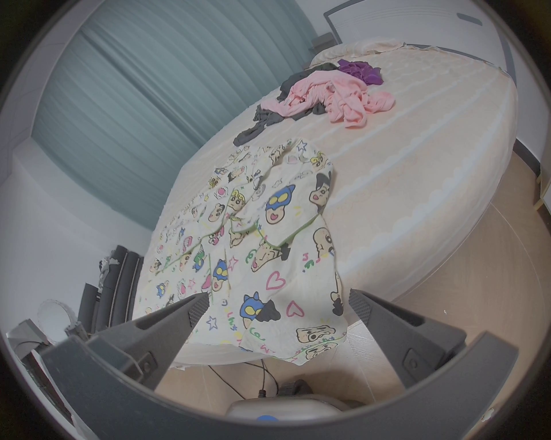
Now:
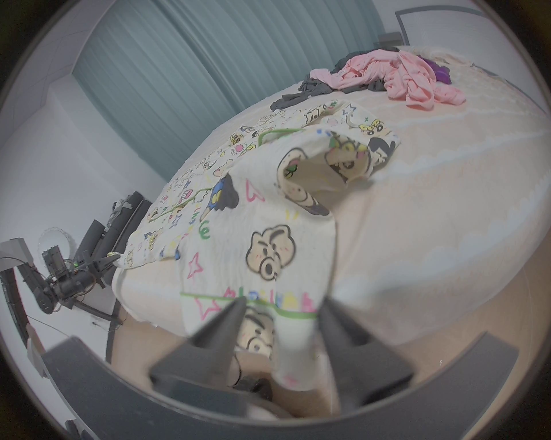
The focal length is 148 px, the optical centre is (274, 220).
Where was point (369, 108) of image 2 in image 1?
[316, 141]
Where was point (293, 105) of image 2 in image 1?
[253, 138]
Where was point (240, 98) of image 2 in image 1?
[198, 131]
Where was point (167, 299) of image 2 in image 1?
[210, 328]
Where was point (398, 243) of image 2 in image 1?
[349, 241]
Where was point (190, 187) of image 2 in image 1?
[188, 234]
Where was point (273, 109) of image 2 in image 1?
[237, 145]
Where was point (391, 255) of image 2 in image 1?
[347, 249]
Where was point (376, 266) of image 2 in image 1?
[340, 257]
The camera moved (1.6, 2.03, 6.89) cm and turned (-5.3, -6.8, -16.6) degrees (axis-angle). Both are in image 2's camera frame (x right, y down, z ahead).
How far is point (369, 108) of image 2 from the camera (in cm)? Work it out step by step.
Same point in image 1: (316, 141)
Lens distortion: too large to triangulate
Depth ≈ 17.8 cm
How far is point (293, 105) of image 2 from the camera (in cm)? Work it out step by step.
Same point in image 1: (253, 138)
Lens distortion: too large to triangulate
Depth ≈ 39.1 cm
